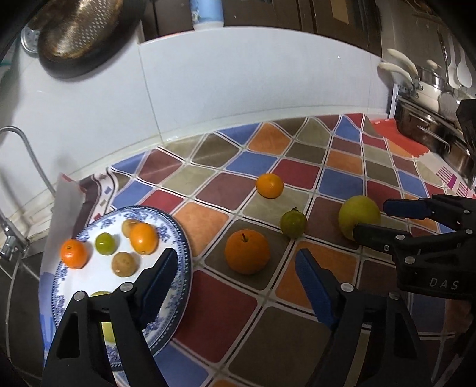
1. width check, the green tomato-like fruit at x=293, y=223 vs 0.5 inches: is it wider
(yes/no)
Yes.
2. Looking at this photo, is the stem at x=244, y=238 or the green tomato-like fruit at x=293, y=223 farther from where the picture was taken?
The green tomato-like fruit.
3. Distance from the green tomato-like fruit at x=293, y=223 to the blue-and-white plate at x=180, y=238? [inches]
Approx. 4.7 inches.
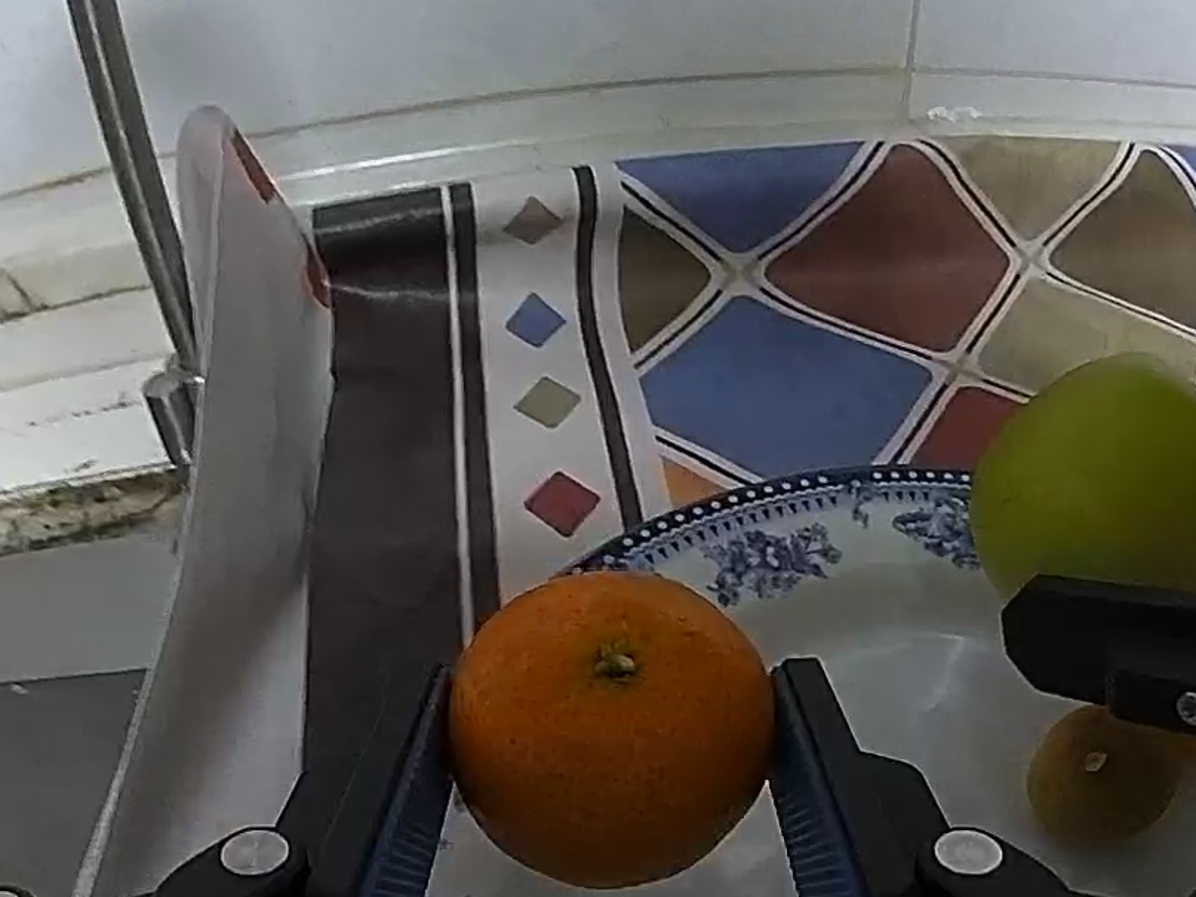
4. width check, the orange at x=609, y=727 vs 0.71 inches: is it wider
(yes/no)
Yes.
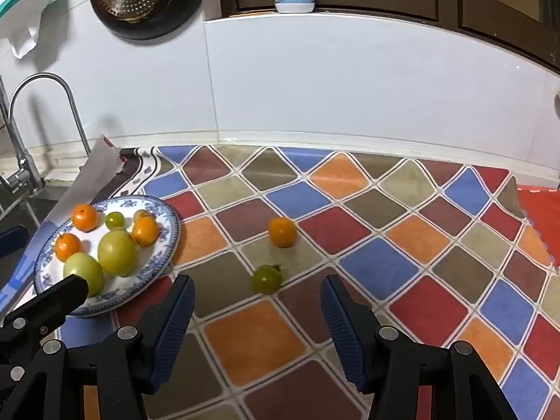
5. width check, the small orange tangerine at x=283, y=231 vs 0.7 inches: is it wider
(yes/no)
Yes.
